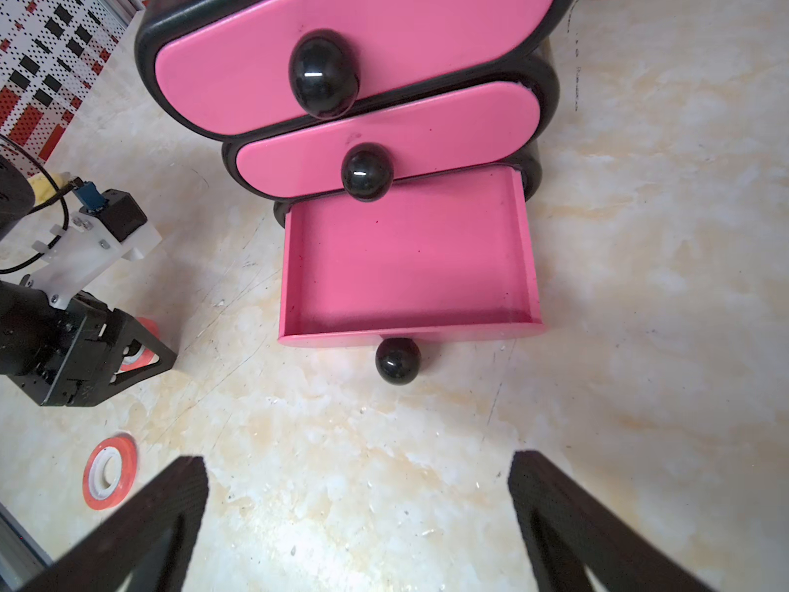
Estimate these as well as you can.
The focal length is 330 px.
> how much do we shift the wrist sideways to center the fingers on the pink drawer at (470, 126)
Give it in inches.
2.4 inches to the right
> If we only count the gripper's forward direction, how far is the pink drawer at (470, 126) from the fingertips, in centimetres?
approx. 13.1 centimetres
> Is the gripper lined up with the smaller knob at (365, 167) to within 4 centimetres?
nope
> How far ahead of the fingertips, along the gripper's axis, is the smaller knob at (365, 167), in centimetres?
approx. 13.4 centimetres
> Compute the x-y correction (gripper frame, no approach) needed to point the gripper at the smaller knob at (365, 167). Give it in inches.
0.2 inches to the right / 2.5 inches up
